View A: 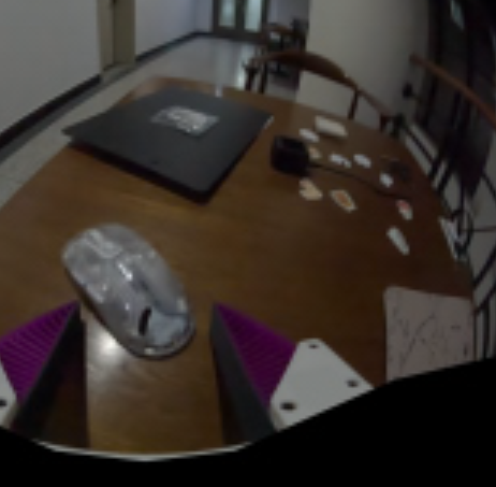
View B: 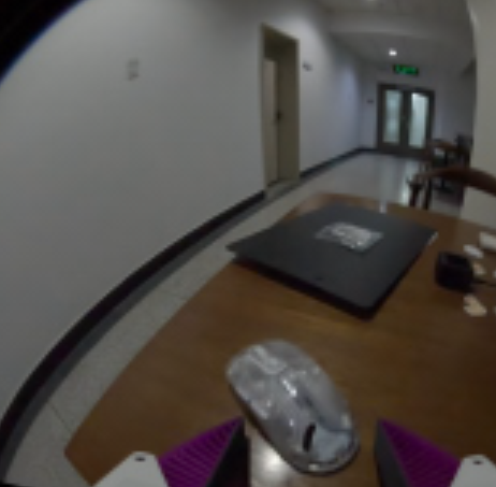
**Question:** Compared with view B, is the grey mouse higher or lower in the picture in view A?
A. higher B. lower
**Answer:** A

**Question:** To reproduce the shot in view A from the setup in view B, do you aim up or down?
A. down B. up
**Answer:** A

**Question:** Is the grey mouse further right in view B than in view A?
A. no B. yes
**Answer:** B

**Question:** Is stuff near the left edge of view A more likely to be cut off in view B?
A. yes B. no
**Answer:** B

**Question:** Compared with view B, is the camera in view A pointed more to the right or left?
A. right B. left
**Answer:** A

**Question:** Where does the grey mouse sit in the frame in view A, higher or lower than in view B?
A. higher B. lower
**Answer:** A

